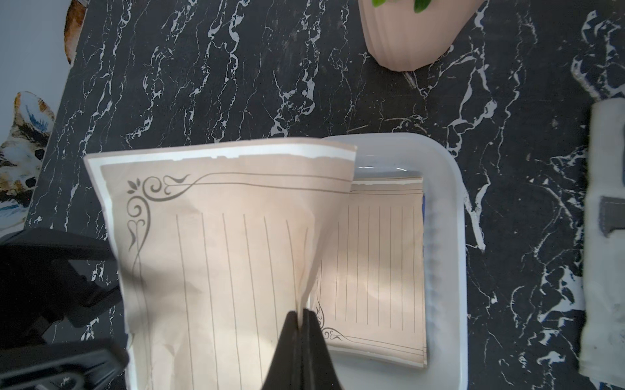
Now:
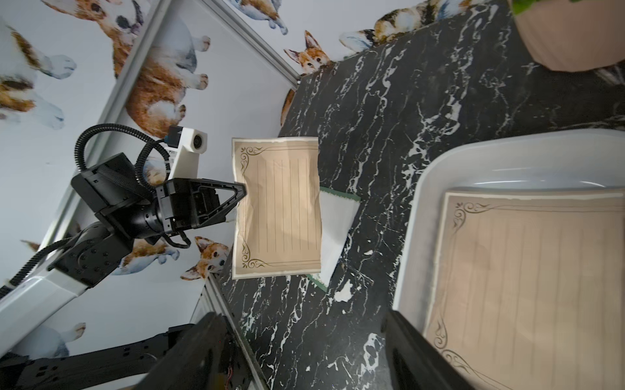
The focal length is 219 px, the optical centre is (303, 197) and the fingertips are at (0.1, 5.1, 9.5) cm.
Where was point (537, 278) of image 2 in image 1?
[378, 249]
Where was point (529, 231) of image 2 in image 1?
[372, 211]
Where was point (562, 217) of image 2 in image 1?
[390, 198]
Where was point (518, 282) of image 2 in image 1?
[367, 255]
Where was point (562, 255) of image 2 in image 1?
[391, 228]
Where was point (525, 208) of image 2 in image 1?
[369, 192]
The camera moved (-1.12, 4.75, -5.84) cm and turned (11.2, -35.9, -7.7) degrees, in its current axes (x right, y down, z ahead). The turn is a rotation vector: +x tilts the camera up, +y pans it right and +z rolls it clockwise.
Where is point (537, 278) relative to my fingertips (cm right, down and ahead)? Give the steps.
In image 1: (378, 249)
Lens distortion: small
With the camera's turn undone = (378, 249) rotated by (-11.2, 35.9, 7.7) degrees = (618, 384)
Shift in y = 384 - 278 = 106 px
Pixels from centre = 384 - 197 = 187 px
Depth = (focal length * move down - pixels from centre * move ahead) / shift = (219 * 4.75 - 187 * (-5.84)) / 106 = (1040.25 - (-1092.08)) / 106 = 2132.33 / 106 = 20.1 cm
Right of the camera ≈ 21.7 cm
Down from the camera ≈ 6.9 cm
Offset = (right, down, depth) - fingertips = (21.7, 6.9, 20.1) - (0.1, 5.1, 9.5) = (21.6, 1.8, 10.6) cm
If I closed now, would that point be between the fingertips? no
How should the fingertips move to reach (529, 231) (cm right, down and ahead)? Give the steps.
In image 1: (372, 211)
Lens distortion: small
With the camera's turn undone = (372, 211) rotated by (-11.2, 35.9, 7.7) degrees = (600, 309)
Shift in y = 309 - 231 = 78 px
Pixels from centre = 309 - 197 = 112 px
Depth = (focal length * move down - pixels from centre * move ahead) / shift = (219 * 4.75 - 112 * (-5.84)) / 78 = (1040.25 - (-654.08)) / 78 = 1694.33 / 78 = 21.7 cm
Right of the camera ≈ 22.5 cm
Down from the camera ≈ 3.1 cm
Offset = (right, down, depth) - fingertips = (22.5, 3.1, 21.7) - (0.1, 5.1, 9.5) = (22.4, -2.0, 12.2) cm
If I closed now, would that point be between the fingertips? no
